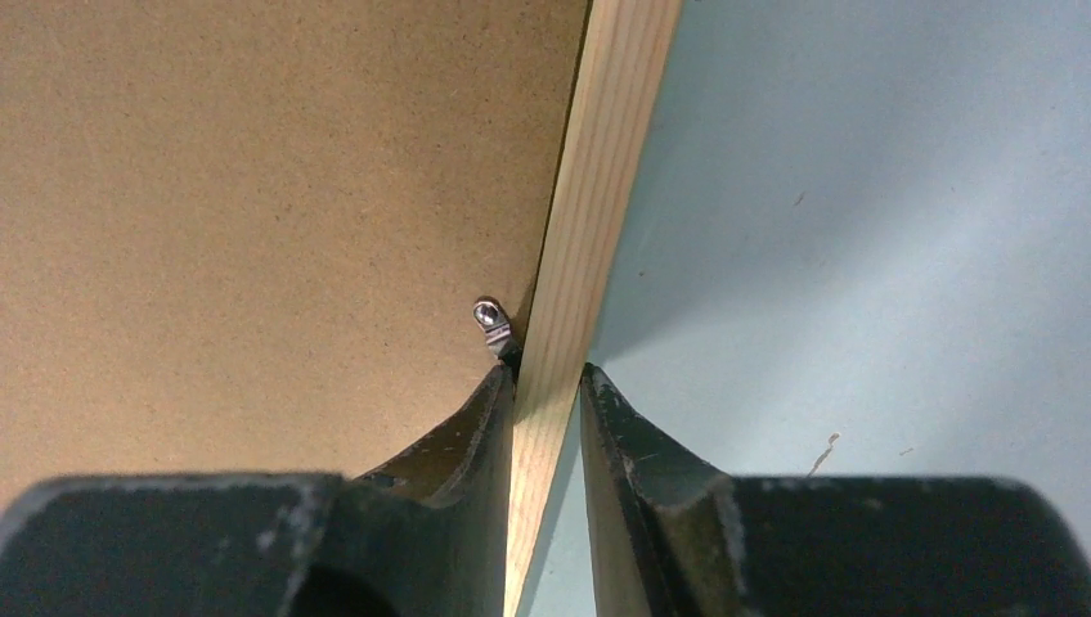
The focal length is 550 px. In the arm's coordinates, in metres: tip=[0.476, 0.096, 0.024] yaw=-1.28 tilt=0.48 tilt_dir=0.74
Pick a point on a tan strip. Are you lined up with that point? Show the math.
Tan strip: at (619, 48)
Where the gripper would land: (550, 376)
Gap right in the picture ~ 0.016 m
Gap up in the picture ~ 0.081 m
Picture right, in the arm's axes = (cos(yaw), sin(yaw)) = (cos(-1.28), sin(-1.28)) = (0.287, -0.958)
Picture up, in the arm's axes = (-sin(yaw), cos(yaw)) = (0.958, 0.287)
Move = gap right * picture right + gap up * picture up = 0.016 * (0.287, -0.958) + 0.081 * (0.958, 0.287) = (0.082, 0.008) m
New position = tip + move = (0.476, 0.096) + (0.082, 0.008) = (0.558, 0.104) m
Distance to move = sqrt(0.082**2 + 0.008**2) = 0.082 m
Lined up (within 0.02 m)? 0.082 >= 0.02, so no
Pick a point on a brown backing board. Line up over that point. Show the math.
Brown backing board: at (278, 160)
Where the gripper would land: (550, 376)
Gap right in the picture ~ -0.067 m
Gap up in the picture ~ 0.056 m
Picture right, in the arm's axes = (cos(yaw), sin(yaw)) = (cos(-1.28), sin(-1.28)) = (0.287, -0.958)
Picture up, in the arm's axes = (-sin(yaw), cos(yaw)) = (0.958, 0.287)
Move = gap right * picture right + gap up * picture up = -0.067 * (0.287, -0.958) + 0.056 * (0.958, 0.287) = (0.034, 0.080) m
New position = tip + move = (0.476, 0.096) + (0.034, 0.080) = (0.510, 0.176) m
Distance to move = sqrt(0.034**2 + 0.080**2) = 0.087 m
Lined up already (within 0.02 m)? 0.087 >= 0.02, so no
